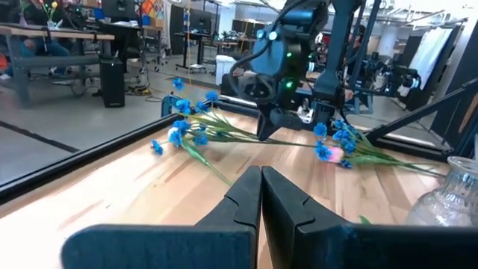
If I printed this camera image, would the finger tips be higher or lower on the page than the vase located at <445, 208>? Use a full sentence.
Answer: In the camera image, the finger tips appear higher than the vase located at <445, 208>.
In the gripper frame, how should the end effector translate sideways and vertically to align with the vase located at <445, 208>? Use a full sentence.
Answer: The in-plane displacement from the gripper axis to the vase located at <445, 208> amounts to 234 millimeters to the right and 123 millimeters down.
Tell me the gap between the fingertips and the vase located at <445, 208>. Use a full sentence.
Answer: Measured at the fingertips, my distance to the vase located at <445, 208> is 301 millimeters.
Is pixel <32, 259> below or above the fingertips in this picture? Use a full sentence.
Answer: In the picture, pixel <32, 259> is below the fingertips.
